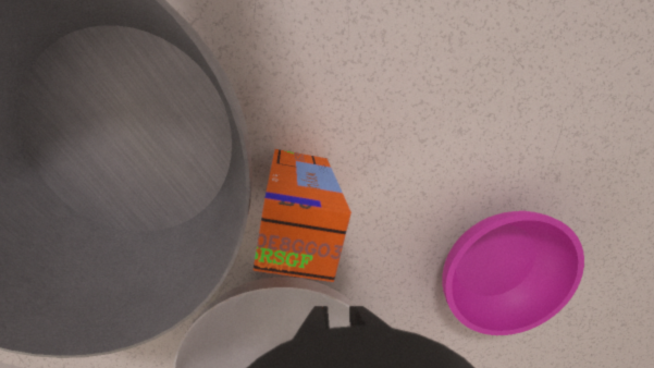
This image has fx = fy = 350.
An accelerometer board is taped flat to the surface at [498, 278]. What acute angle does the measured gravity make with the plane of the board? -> About 90°.
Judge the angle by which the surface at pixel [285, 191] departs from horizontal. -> About 90°.
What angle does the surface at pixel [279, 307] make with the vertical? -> About 90°.
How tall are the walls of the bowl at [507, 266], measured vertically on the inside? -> About 24 mm.
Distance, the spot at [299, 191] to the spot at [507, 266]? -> About 203 mm.
